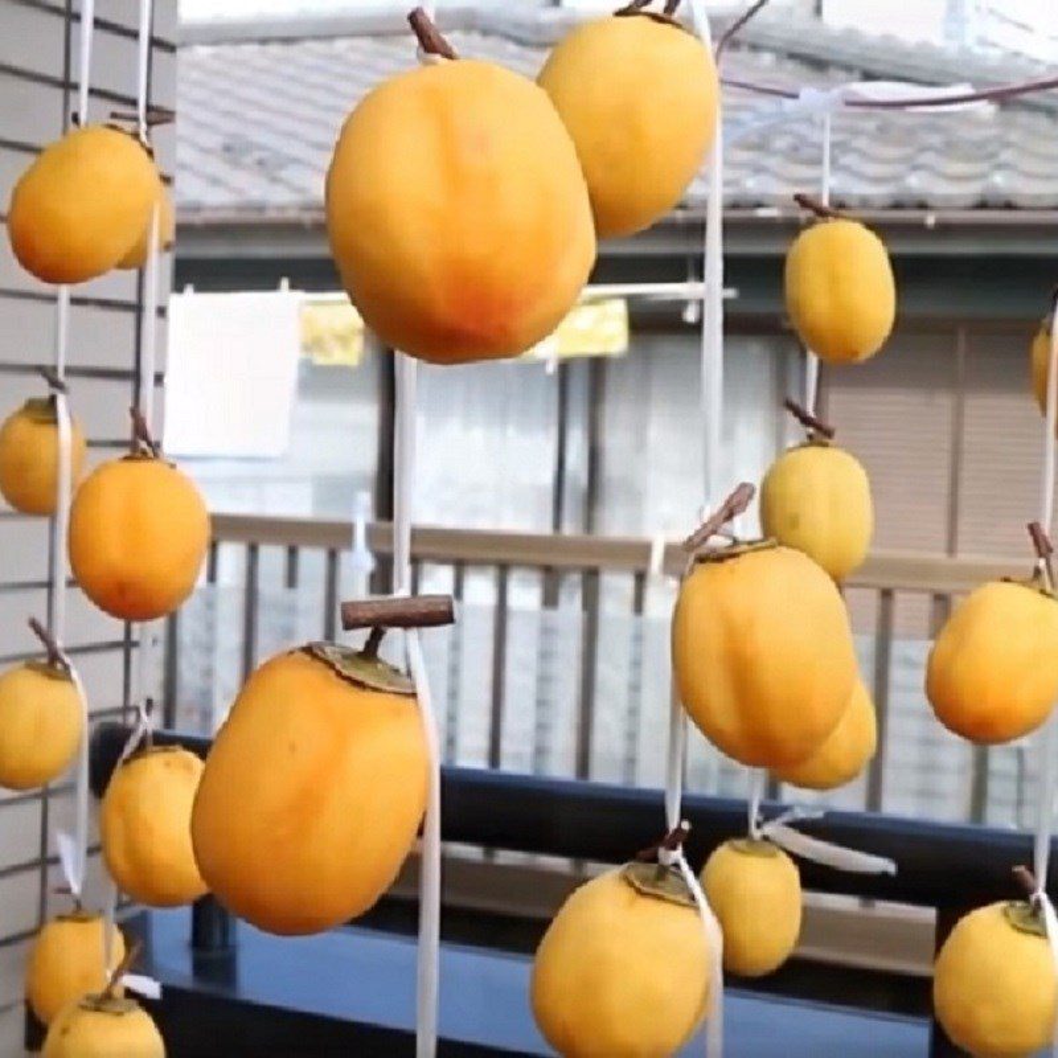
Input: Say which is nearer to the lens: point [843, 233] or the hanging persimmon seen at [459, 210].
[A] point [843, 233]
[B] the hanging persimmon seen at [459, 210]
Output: [B]
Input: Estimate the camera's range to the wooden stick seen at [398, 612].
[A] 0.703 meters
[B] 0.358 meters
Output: [A]
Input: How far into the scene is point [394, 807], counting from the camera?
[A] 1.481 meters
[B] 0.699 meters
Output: [B]
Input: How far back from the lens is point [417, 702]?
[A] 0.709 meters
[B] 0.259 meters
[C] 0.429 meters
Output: [A]
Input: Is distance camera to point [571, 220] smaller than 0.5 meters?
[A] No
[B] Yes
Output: [A]
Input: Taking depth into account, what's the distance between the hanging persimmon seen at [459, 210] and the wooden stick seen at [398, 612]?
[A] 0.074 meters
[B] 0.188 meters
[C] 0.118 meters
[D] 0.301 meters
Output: [C]
